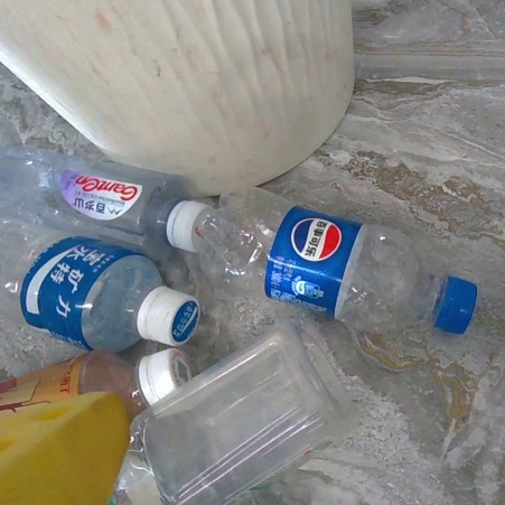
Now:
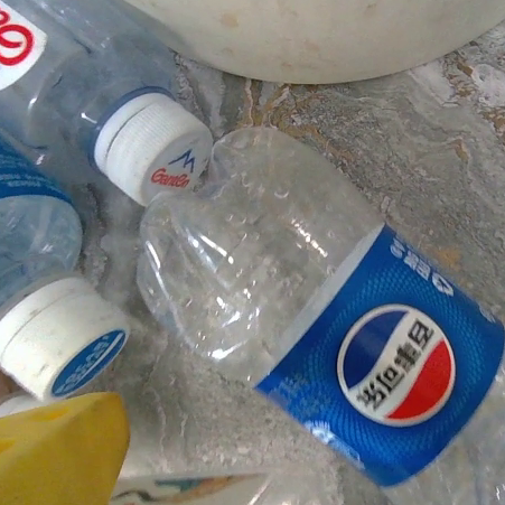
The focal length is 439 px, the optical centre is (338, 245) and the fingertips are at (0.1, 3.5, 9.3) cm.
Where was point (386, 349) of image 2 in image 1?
[309, 232]
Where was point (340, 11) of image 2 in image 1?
[255, 140]
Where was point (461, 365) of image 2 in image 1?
[343, 230]
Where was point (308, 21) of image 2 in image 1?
[244, 149]
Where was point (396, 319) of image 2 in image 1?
[310, 222]
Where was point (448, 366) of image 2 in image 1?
[337, 231]
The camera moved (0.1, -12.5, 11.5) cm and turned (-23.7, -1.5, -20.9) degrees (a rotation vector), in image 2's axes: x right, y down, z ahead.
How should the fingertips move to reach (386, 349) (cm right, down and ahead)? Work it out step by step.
Match in image 1: (309, 232)
Lens distortion: small
Without the rotation = (309, 232) rotated by (23.7, 1.5, 20.9) degrees = (361, 32)
Shift in y = 32 - 349 = -317 px
Pixels from centre = 32 - 245 = -213 px
Depth = (focal length * move down - pixels from centre * move ahead) / shift = (439 * (-12.5) - (-213) * 11.5) / (-317) = (-5487.5 - (-2449.5)) / (-317) = -3038 / (-317) = 9.6 cm
Right of the camera = (x - centre x) * depth / focal length = (386 - 338) * 9.6 / 439 = 1.0 cm
Down from the camera = (y - centre y) * depth / focal length = (349 - 245) * 9.6 / 439 = 2.3 cm
Offset = (right, down, depth) - fingertips = (1.0, 2.3, 9.6) - (0.1, 3.5, 9.3) = (0.9, -1.2, 0.3) cm
Between the fingers? maybe
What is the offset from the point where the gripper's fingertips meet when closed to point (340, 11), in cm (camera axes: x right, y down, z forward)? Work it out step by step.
Match in image 1: (255, 140)
Lens distortion: small
Without the rotation = (255, 140) rotated by (23.7, 1.5, 20.9) degrees = (340, -111)
Shift in y = -111 - 11 = -122 px
Pixels from centre = -111 - 245 = -356 px
Depth = (focal length * move down - pixels from centre * move ahead) / shift = (439 * (-12.5) - (-356) * 11.5) / (-122) = (-5487.5 - (-4094)) / (-122) = -1393.5 / (-122) = 11.4 cm
Right of the camera = (x - centre x) * depth / focal length = (340 - 338) * 11.4 / 439 = 0.1 cm
Down from the camera = (y - centre y) * depth / focal length = (11 - 245) * 11.4 / 439 = -6.1 cm
Offset = (right, down, depth) - fingertips = (0.1, -6.1, 11.4) - (0.1, 3.5, 9.3) = (0.0, -9.6, 2.1) cm
Between the fingers? no
